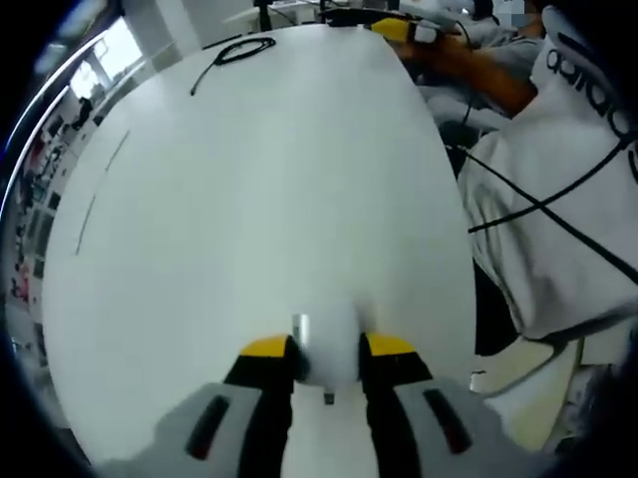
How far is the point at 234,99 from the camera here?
233mm

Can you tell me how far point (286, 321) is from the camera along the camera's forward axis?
0.438 feet

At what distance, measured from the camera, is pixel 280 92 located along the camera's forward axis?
0.739 ft

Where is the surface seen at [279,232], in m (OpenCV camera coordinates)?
(-0.033, -0.004, 0.156)

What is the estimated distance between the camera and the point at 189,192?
7.02 inches

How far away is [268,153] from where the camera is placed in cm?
18.5

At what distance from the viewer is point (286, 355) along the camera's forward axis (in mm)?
86

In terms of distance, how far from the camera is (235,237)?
157 millimetres

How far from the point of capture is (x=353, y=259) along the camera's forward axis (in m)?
0.145

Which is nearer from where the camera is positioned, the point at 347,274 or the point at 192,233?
the point at 347,274

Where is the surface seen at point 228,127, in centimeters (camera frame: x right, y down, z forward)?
(-11.3, -13.1, 20.7)

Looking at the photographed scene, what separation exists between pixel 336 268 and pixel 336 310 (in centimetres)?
4.6

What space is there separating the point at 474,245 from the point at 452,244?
0.184 meters

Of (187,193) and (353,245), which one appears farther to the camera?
(187,193)

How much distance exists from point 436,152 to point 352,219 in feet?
0.379

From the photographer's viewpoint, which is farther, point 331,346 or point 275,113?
point 275,113

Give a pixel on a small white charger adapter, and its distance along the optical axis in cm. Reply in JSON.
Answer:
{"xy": [329, 345], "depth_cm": 9.0}

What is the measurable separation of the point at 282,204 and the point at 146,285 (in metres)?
0.162
